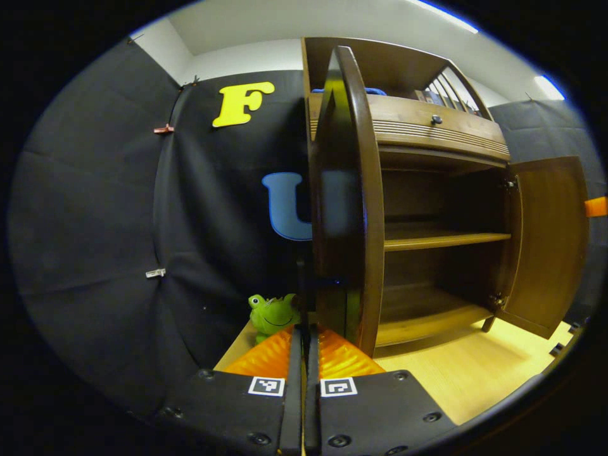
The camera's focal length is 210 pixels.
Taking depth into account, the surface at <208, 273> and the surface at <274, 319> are 485 millimeters apart.
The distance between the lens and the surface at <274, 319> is 478 millimeters.
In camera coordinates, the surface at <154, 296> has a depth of 642 millimeters.
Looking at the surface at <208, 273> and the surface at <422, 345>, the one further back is the surface at <208, 273>.
